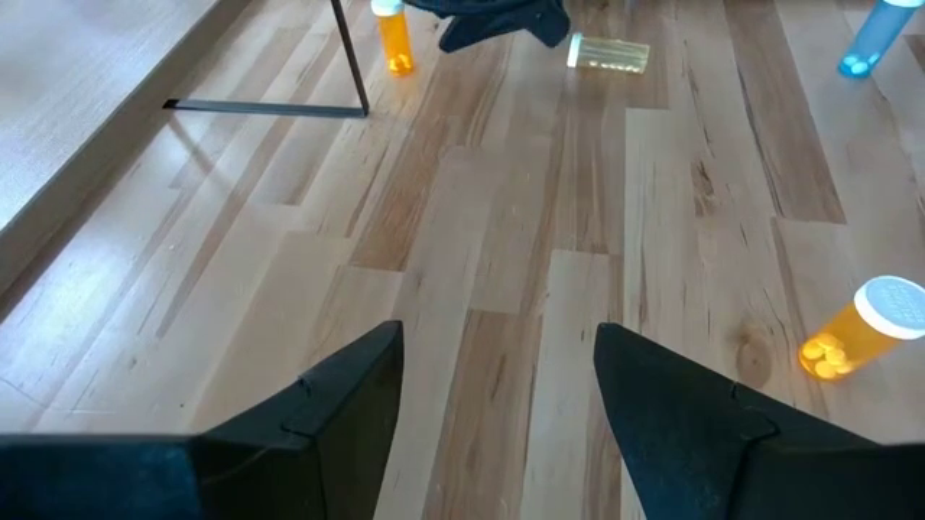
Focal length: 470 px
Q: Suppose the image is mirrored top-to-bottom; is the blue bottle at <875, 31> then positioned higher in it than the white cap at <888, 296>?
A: No.
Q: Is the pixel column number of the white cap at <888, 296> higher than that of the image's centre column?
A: Yes.
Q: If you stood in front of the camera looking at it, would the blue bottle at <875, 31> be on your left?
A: Yes.
